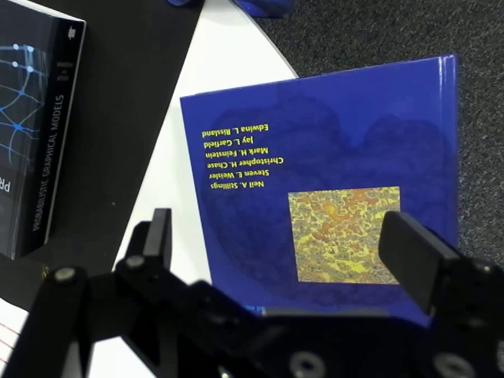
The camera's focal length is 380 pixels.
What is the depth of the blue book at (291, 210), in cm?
26.8
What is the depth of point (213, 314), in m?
0.09
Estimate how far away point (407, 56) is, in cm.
92.1
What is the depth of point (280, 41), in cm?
99.6
